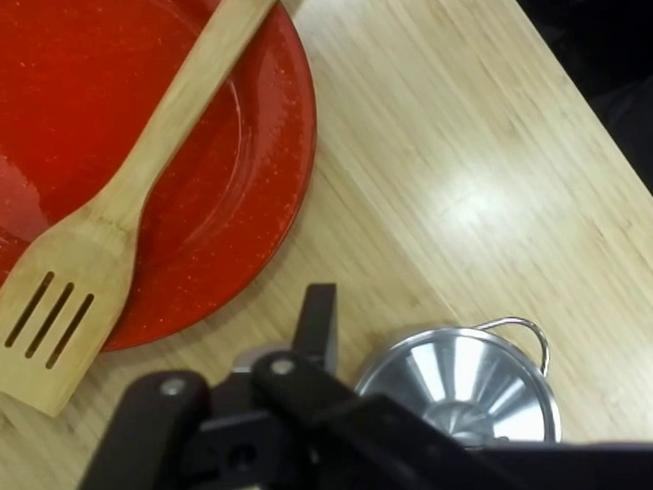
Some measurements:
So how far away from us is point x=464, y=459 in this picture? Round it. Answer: Its depth is about 8 cm.
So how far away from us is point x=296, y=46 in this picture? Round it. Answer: Its depth is about 35 cm.
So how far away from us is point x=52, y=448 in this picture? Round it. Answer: Its depth is about 38 cm.
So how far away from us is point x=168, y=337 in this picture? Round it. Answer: Its depth is about 38 cm.
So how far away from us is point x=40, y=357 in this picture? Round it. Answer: Its depth is about 34 cm.
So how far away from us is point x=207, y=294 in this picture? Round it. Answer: Its depth is about 36 cm.
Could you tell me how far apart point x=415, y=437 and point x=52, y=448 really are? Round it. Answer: Estimated: 35 cm.
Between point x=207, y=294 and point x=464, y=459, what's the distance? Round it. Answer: I get 29 cm.
